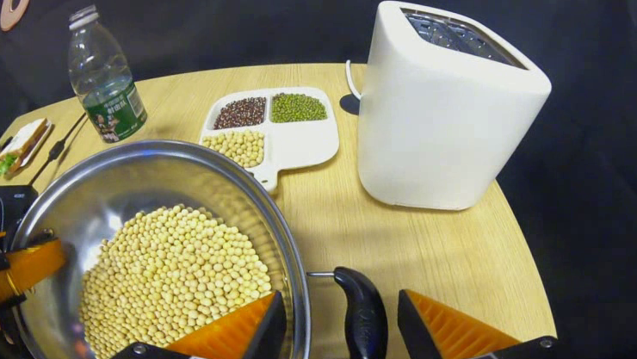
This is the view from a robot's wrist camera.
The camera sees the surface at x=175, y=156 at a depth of 19 centimeters.
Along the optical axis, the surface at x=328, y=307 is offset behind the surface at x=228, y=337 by 10 centimeters.
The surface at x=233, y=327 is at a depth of 10 centimeters.
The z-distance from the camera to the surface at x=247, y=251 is 19 centimeters.
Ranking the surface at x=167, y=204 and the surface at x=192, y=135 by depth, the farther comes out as the surface at x=192, y=135.
